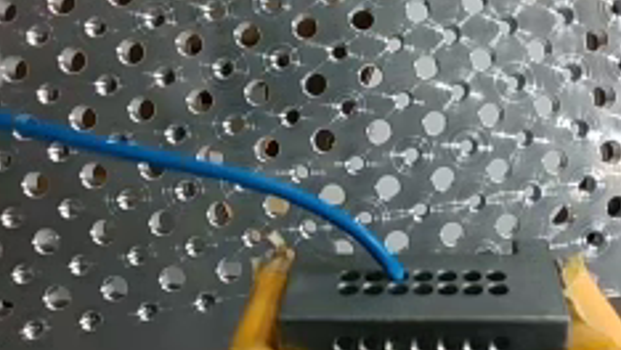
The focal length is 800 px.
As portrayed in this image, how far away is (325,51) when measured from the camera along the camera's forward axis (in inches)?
11.00

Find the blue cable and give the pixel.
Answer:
(107, 147)

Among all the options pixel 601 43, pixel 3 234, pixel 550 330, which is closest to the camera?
pixel 550 330

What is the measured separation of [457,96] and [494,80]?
0.01 m

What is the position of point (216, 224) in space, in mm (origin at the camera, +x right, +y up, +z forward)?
(-33, -17, 287)

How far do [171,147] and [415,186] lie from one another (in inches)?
3.39

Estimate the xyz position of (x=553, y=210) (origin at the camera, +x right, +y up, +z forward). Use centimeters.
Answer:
(8.6, -1.3, 27.6)

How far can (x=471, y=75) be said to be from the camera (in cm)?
27.6

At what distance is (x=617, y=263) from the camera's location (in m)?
0.28

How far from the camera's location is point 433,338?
10.4cm

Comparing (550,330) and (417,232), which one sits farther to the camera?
(417,232)

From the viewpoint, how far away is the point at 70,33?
286mm

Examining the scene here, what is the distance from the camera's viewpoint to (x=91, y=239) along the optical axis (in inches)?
11.40

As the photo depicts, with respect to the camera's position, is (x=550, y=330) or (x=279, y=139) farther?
(x=279, y=139)

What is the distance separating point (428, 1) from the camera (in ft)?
0.90

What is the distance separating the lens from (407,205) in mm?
280

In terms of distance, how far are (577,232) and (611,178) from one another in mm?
23
